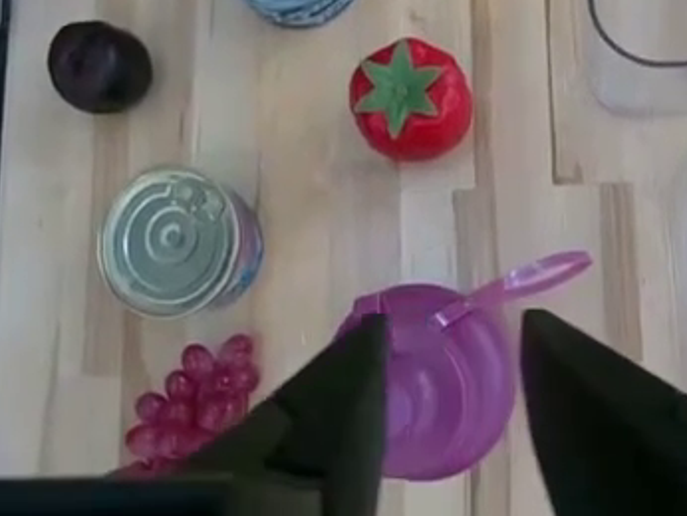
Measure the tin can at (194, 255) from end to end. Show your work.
Real span ≈ 8.8 cm
Opposite edges: (109, 212), (249, 283)
Span in pixels = √((249 − 109)² + (283 − 212)²) = 157 px
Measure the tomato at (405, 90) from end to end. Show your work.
Real span ≈ 6.2 cm
Opposite edges: (384, 47), (438, 155)
Span in pixels = √((438 − 384)² + (155 − 47)²) = 121 px
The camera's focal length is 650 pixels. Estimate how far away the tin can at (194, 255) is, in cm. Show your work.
Distance from the camera = focal length × real span / span in pixels = 650 × 8.8 / 157 = 36.4 cm
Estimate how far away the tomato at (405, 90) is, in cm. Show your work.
Distance from the camera = focal length × real span / span in pixels = 650 × 6.2 / 121 = 33.3 cm
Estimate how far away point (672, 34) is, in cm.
36.2
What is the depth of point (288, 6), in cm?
37.4
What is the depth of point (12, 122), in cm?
43.3
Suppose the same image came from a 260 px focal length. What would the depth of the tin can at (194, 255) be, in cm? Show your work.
Distance from the camera = focal length × real span / span in pixels = 260 × 8.8 / 157 = 14.6 cm
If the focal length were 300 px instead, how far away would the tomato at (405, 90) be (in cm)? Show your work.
Distance from the camera = focal length × real span / span in pixels = 300 × 6.2 / 121 = 15.4 cm
